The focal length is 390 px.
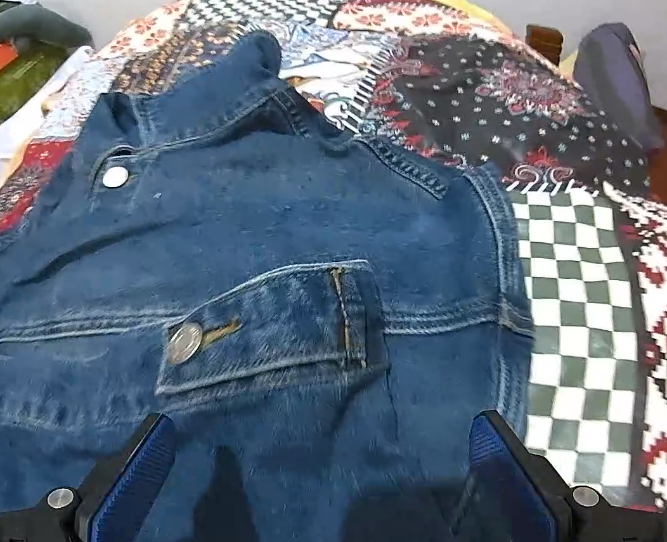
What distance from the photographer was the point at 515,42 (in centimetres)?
38.4

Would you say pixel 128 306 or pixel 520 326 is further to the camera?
pixel 128 306

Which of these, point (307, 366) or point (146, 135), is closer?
point (307, 366)

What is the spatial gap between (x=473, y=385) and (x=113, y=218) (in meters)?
0.22

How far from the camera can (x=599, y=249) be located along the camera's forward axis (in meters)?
0.19

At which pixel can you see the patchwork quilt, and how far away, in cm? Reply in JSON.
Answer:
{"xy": [603, 271], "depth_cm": 17.8}

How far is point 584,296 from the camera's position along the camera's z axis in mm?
173

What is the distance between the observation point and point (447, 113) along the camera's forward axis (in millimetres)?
276

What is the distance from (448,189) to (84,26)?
179.4 centimetres

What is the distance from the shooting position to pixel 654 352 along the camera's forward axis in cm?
14.5

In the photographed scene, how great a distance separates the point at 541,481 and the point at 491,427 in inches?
1.05

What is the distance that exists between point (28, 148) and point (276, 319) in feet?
1.84

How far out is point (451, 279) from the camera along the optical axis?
16.8cm

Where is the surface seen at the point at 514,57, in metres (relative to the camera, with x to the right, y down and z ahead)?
(0.192, -0.231, 0.338)

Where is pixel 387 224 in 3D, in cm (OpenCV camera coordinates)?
(2.7, -2.4, 19.4)

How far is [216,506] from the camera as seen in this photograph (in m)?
0.13

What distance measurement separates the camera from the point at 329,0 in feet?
1.57

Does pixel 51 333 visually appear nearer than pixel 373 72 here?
Yes
